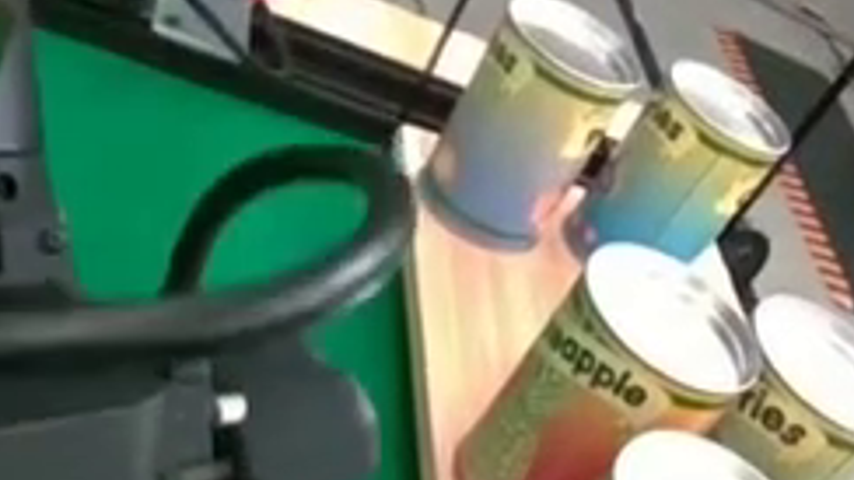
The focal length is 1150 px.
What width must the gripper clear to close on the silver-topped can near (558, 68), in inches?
Just about 2.3 inches.
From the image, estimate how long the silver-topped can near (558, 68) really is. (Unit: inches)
That's around 4.5 inches.
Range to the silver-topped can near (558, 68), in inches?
It's roughly 19.2 inches from the lens.
